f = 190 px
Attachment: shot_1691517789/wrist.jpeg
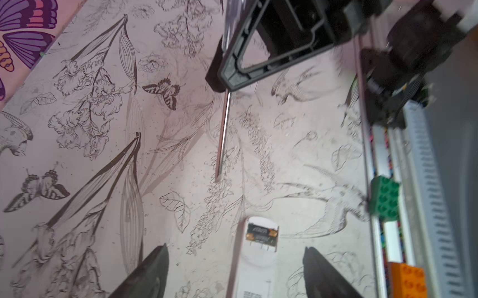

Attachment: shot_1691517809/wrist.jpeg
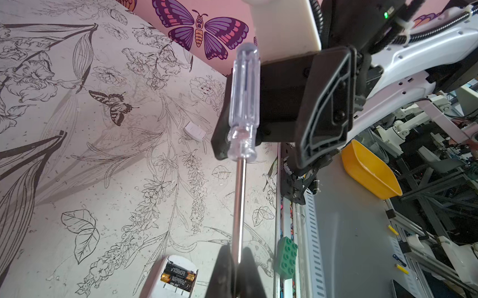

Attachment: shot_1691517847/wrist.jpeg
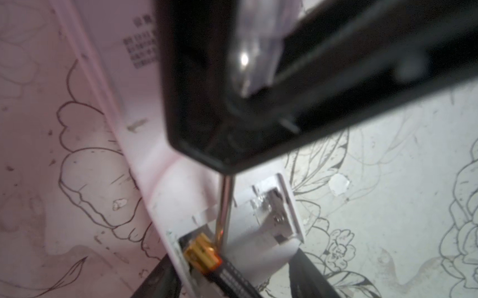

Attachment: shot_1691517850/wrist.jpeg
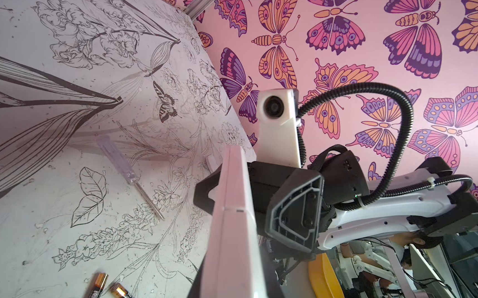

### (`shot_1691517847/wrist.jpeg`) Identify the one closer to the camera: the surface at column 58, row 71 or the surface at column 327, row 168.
surface at column 58, row 71

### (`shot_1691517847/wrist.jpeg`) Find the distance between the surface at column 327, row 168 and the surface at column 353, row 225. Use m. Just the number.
0.037

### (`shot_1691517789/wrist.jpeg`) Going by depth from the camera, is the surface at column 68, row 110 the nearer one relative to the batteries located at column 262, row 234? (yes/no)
No

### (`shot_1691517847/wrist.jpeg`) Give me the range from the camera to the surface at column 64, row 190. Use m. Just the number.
0.084

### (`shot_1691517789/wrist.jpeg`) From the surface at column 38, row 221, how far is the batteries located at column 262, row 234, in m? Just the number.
0.352

